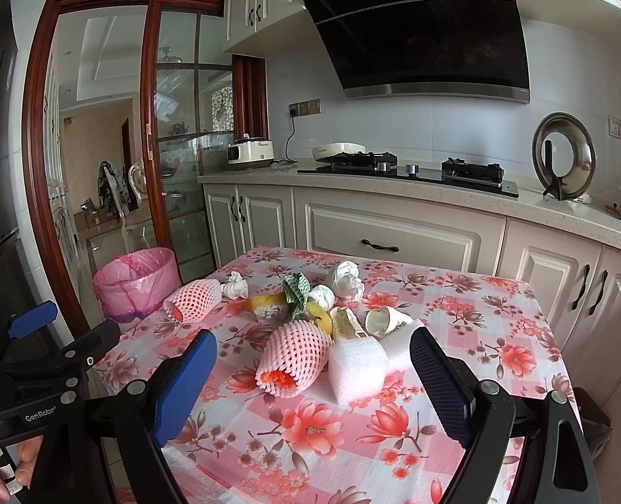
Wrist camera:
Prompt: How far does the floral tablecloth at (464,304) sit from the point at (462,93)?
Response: 92.4 cm.

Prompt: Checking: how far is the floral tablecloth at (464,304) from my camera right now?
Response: 48.3 cm.

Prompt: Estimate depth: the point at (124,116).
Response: 413.3 cm.

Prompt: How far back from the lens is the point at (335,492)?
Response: 19.0 cm.

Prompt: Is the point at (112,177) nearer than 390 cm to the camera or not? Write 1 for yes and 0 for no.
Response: 1

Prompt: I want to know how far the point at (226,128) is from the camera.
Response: 170.4 cm.

